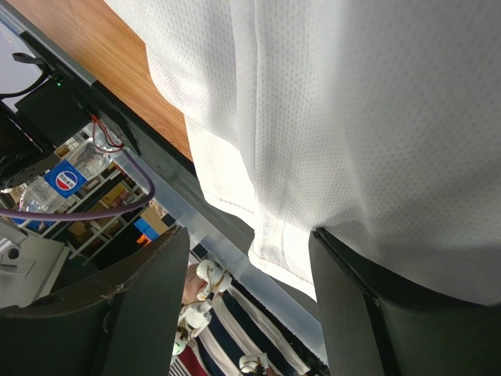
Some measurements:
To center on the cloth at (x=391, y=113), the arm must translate right.
